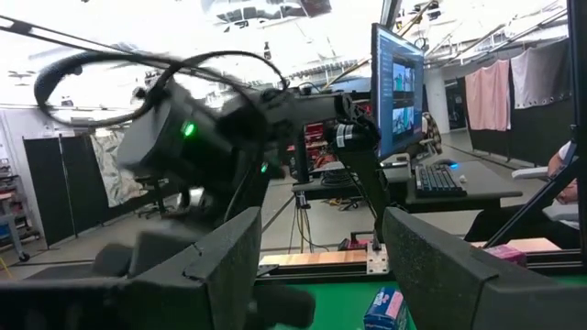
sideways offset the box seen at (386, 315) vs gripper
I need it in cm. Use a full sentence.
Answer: With respect to the gripper tips, the lateral displacement of the box seen at (386, 315) is 10.4 cm right.
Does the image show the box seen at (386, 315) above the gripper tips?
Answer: No.
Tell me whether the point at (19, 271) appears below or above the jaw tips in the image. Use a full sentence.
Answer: The point at (19, 271) appears below the jaw tips in the image.
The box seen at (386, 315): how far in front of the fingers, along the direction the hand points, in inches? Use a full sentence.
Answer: To be level with the box seen at (386, 315), the gripper must still advance 7.5 in.
